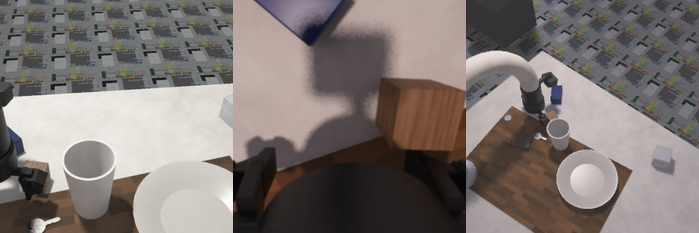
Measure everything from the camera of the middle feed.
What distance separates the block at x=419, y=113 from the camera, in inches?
3.8

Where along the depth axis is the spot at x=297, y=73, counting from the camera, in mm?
114

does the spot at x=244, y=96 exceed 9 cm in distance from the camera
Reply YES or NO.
YES.

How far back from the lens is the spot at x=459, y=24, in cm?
11.8

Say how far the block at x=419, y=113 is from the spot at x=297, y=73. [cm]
7.5

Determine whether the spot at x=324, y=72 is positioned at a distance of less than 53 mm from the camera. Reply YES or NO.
NO.

